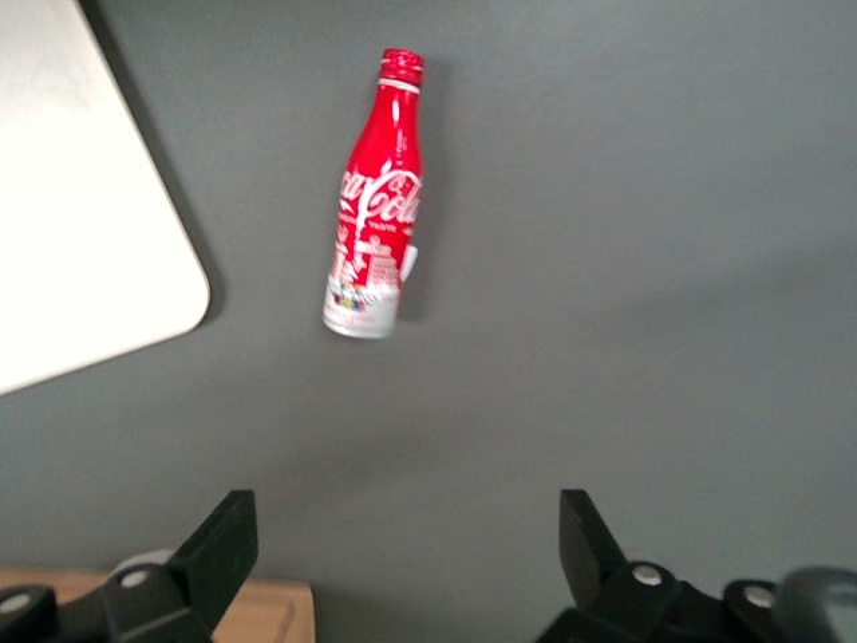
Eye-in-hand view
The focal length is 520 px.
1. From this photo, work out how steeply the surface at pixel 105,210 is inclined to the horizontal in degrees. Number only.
2
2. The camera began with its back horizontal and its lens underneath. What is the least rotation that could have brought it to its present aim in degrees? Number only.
14
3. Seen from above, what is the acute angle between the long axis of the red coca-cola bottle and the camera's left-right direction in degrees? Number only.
78
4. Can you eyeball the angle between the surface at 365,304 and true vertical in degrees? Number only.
78
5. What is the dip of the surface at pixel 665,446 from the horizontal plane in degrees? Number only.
0
